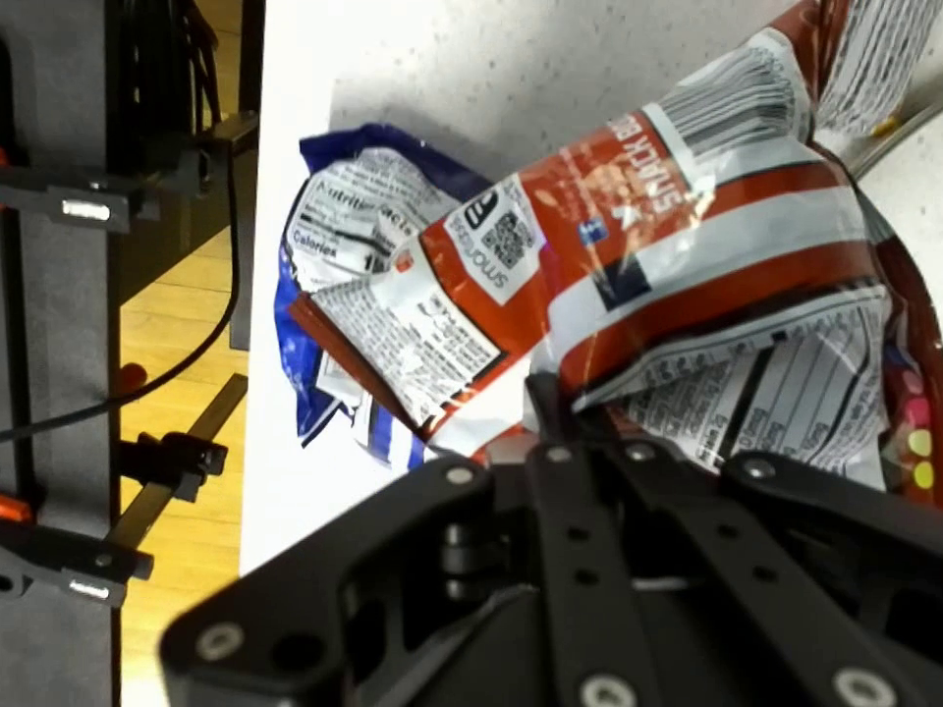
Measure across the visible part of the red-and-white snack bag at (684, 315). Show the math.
Actual span ≈ 12.7 cm
Opposite edges: (379, 401), (906, 253)
Apparent span = √((906 - 379)² + (401 - 253)²) = 547 px
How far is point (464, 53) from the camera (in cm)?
27.0
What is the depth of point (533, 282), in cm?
16.4
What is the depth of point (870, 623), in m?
0.104
